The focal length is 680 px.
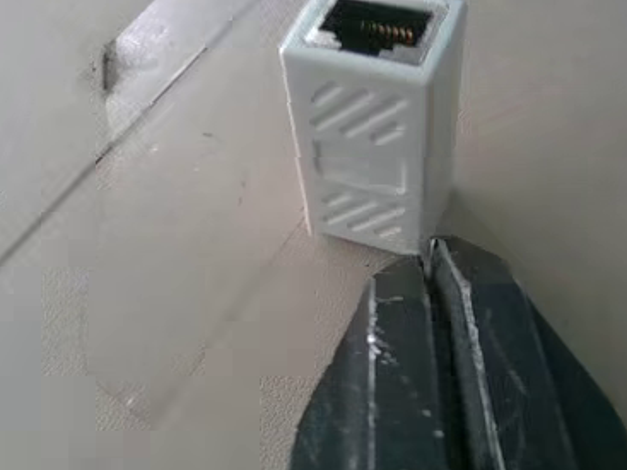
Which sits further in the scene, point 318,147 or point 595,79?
point 595,79

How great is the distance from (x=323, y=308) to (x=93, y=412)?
0.04 meters

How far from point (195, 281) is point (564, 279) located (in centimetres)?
5.9

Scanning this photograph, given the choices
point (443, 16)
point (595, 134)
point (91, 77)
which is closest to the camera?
point (443, 16)

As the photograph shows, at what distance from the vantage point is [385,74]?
8.6cm

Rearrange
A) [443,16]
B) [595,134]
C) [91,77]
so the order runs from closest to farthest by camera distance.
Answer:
[443,16]
[595,134]
[91,77]

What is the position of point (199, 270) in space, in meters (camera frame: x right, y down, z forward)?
(-0.019, 0.006, 0.114)

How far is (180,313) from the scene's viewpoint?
107 mm

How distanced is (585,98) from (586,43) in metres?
0.01

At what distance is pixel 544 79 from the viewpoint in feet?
0.41

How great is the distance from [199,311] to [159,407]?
1.5 cm

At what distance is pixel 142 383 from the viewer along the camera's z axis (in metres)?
0.10

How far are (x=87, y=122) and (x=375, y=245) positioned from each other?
66 mm

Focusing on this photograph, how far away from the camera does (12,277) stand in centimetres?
12.3

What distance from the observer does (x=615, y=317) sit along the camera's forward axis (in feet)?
0.32

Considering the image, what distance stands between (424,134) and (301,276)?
0.122ft

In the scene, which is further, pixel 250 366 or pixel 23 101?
pixel 23 101

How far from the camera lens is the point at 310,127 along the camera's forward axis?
98 mm

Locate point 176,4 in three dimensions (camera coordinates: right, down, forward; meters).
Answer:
(-0.030, -0.051, 0.152)

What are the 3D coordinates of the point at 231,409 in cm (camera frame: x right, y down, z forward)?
(-1.2, 2.6, 10.2)

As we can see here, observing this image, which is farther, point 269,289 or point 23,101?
point 23,101

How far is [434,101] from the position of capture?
89 millimetres

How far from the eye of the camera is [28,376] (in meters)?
0.11
